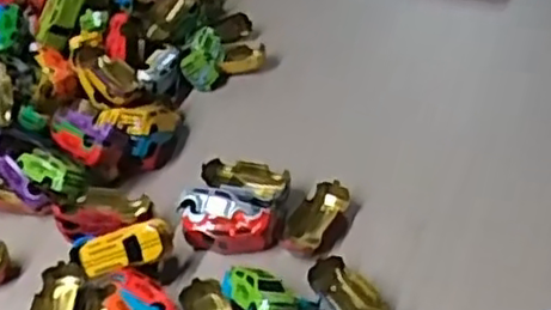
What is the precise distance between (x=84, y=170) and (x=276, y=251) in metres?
0.164

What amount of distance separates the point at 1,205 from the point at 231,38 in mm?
256

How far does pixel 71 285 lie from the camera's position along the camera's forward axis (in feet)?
1.819

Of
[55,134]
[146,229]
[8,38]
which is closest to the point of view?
[146,229]

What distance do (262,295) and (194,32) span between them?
12.76 inches

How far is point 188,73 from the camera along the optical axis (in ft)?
2.282

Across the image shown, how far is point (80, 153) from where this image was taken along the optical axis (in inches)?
23.63

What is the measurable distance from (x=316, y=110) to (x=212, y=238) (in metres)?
0.239

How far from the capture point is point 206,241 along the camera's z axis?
551 mm

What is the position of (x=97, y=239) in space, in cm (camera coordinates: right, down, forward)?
(-11.8, 5.6, 53.8)

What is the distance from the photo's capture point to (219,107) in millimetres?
714

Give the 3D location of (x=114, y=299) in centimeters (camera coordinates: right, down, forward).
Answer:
(-10.0, 9.0, 50.6)

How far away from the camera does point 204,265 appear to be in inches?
21.95

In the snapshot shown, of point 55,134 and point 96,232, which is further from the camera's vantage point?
point 55,134

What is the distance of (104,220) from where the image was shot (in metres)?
0.555

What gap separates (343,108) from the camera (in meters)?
0.750

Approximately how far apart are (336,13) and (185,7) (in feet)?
0.503

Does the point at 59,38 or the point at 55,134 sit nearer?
the point at 55,134

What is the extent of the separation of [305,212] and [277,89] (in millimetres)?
196

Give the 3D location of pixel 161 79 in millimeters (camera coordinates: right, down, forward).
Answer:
(-98, -66, 681)

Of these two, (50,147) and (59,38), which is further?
(59,38)

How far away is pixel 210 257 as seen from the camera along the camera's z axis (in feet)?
1.824

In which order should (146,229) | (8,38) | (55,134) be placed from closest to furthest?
(146,229) → (55,134) → (8,38)
